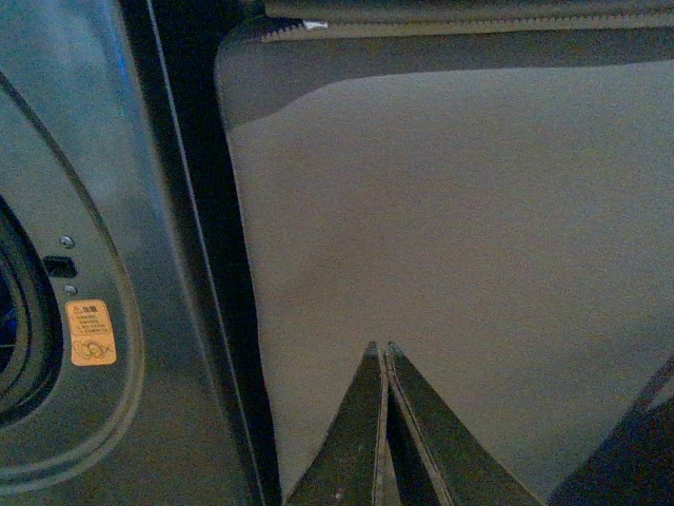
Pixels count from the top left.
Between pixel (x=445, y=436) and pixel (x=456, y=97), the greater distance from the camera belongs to pixel (x=456, y=97).
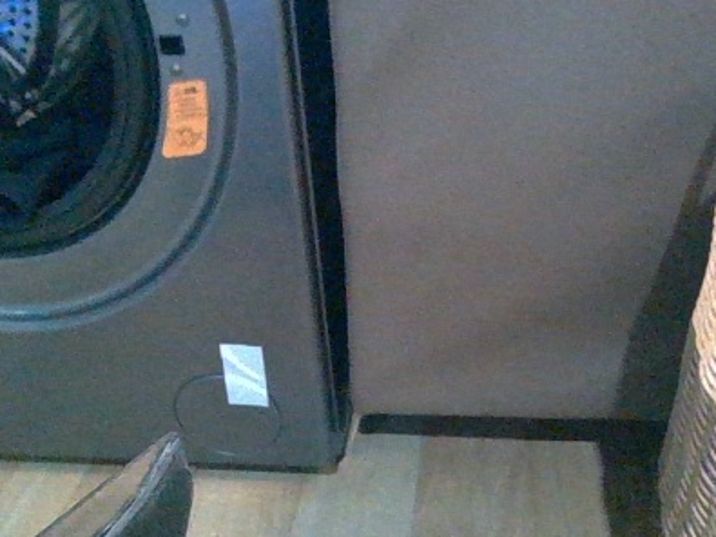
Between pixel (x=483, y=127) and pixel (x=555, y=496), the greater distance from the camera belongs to pixel (x=555, y=496).
